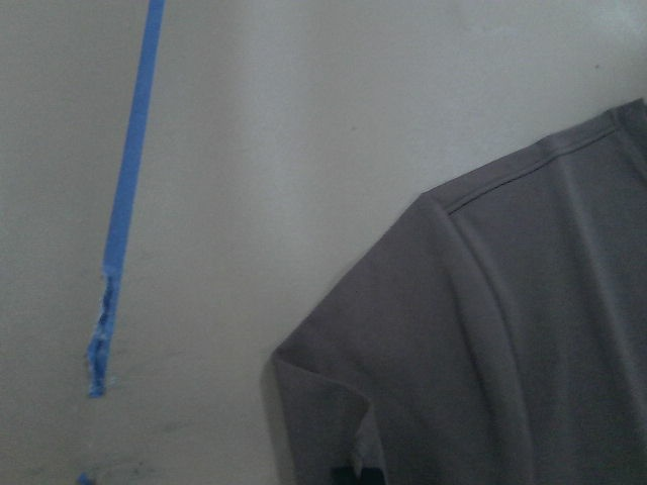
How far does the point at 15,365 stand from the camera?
0.667ft

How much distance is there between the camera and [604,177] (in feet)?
0.868

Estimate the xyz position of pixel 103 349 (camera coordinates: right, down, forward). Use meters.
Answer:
(-0.098, 0.046, 0.208)

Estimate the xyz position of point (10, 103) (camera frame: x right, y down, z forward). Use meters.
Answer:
(-0.179, -0.081, 0.267)

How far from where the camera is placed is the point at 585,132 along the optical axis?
10.97 inches

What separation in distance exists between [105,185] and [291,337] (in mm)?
127

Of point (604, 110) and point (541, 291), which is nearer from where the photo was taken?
point (541, 291)

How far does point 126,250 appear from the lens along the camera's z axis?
230 millimetres

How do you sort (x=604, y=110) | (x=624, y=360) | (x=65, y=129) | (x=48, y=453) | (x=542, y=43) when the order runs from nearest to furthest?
(x=48, y=453)
(x=624, y=360)
(x=65, y=129)
(x=604, y=110)
(x=542, y=43)

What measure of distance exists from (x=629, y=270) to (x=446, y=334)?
0.105m

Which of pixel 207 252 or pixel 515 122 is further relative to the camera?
pixel 515 122

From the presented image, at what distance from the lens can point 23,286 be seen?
0.219 m

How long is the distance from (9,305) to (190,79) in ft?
0.516

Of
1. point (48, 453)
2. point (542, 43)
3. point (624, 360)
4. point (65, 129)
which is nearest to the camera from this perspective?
point (48, 453)

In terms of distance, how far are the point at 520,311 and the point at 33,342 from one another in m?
0.224

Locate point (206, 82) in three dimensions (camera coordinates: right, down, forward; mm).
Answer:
(-70, -97, 281)

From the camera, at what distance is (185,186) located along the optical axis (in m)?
0.248

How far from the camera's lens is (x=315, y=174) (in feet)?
0.840

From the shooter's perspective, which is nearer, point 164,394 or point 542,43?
point 164,394

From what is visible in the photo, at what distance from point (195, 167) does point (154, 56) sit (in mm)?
89

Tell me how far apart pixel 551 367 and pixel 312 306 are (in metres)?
0.113

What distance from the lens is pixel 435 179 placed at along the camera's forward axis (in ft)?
0.849

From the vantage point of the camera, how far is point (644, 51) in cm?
31.4
